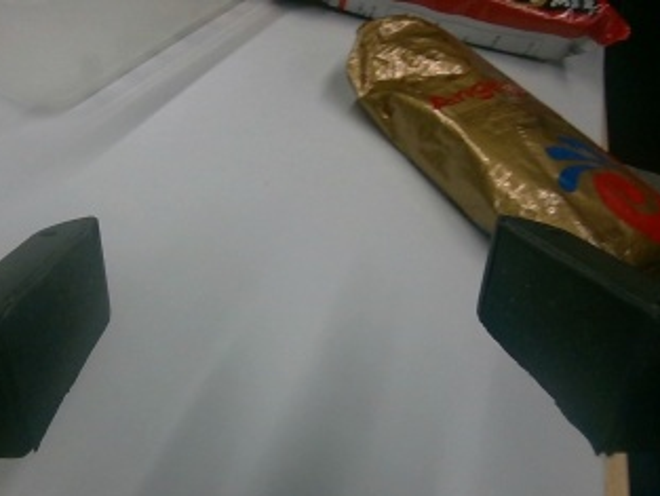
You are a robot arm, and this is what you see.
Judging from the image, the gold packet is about 7 inches long.
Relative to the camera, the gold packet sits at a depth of 8 inches.
